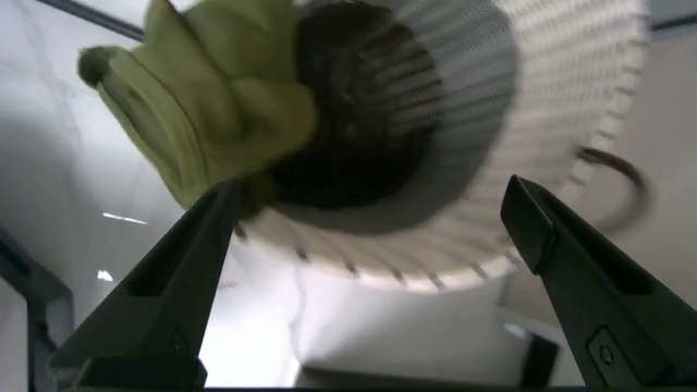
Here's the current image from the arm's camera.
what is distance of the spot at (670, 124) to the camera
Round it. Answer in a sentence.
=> The spot at (670, 124) is at a depth of 79 cm.
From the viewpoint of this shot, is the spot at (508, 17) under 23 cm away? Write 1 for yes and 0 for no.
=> 0
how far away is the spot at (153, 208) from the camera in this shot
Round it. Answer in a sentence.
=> Along the camera's viewing axis, the spot at (153, 208) is 60 cm out.
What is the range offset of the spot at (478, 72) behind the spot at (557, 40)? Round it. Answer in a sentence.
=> The spot at (478, 72) is more remote from the camera than the spot at (557, 40) by 10 cm.
